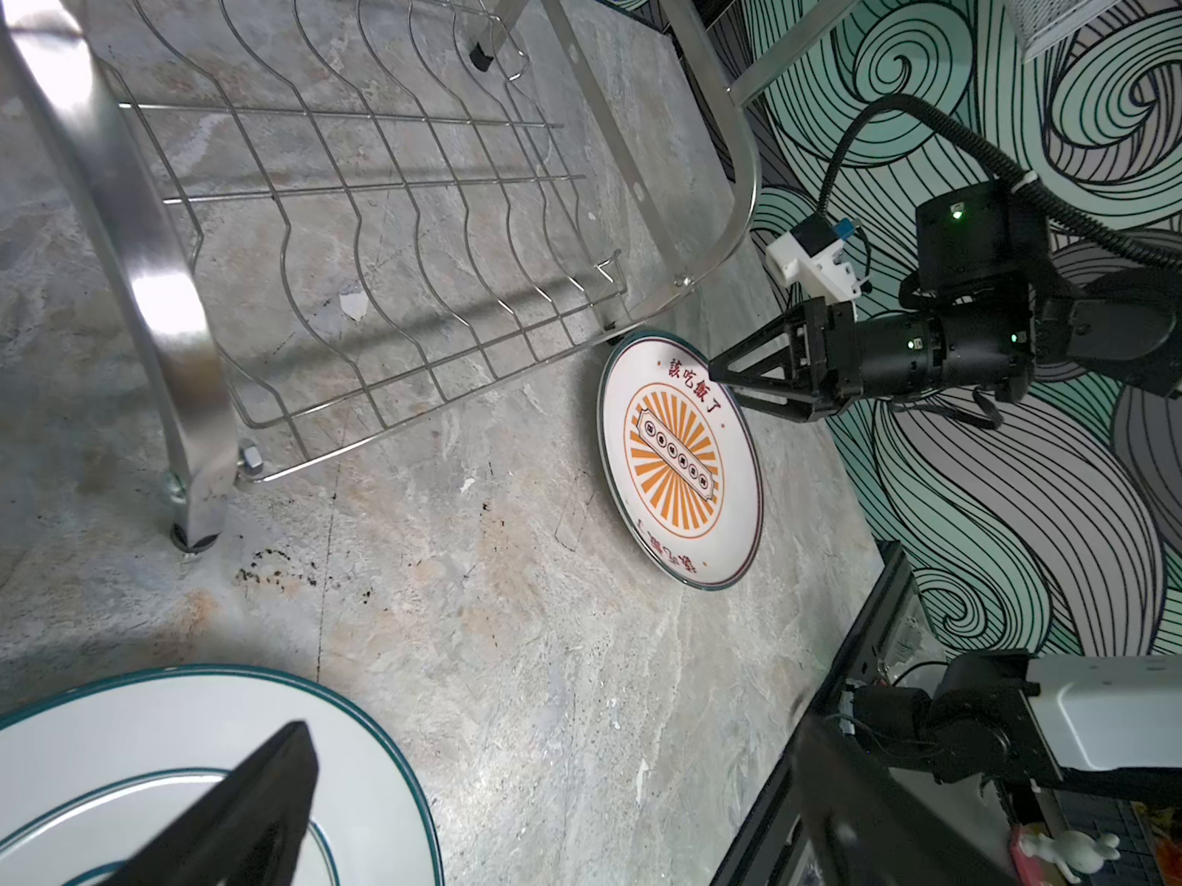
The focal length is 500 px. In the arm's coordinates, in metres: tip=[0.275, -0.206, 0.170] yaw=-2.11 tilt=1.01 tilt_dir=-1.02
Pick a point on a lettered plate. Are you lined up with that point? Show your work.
Lettered plate: pixel (676, 441)
Going straight down, the gripper lands at: (341, 706)
Offset right in the image ~ 0.255 m
Offset up in the image ~ 0.181 m
Image right, in the arm's axes = (cos(yaw), sin(yaw)) = (cos(-2.11), sin(-2.11)) = (-0.513, -0.858)
Image up, in the arm's axes = (-sin(yaw), cos(yaw)) = (0.858, -0.513)
Move = offset right * image right + offset up * image up = 0.255 * (-0.513, -0.858) + 0.181 * (0.858, -0.513) = (0.024, -0.312) m
New position = tip + move = (0.275, -0.206) + (0.024, -0.312) = (0.299, -0.518) m
Length of the move = sqrt(0.024**2 + (-0.312)**2) = 0.313 m
Lined up (within 0.02 m)? 0.313 >= 0.02, so no
